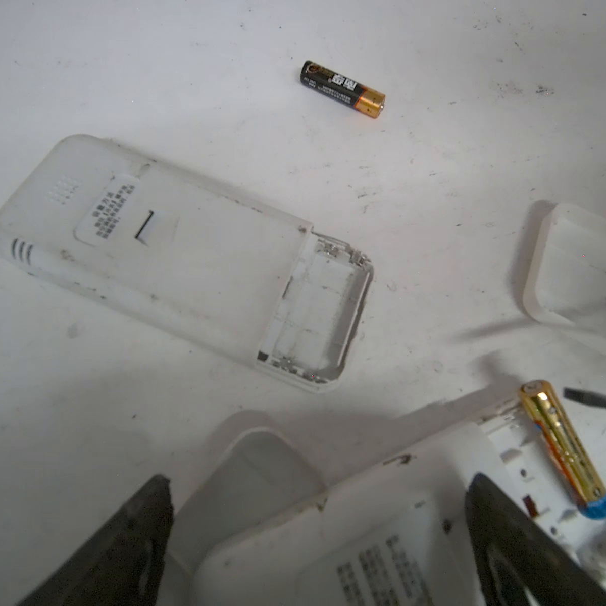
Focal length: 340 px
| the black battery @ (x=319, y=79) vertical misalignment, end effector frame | up: 10.1 cm |
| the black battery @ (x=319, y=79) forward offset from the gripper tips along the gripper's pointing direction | 13.2 cm |
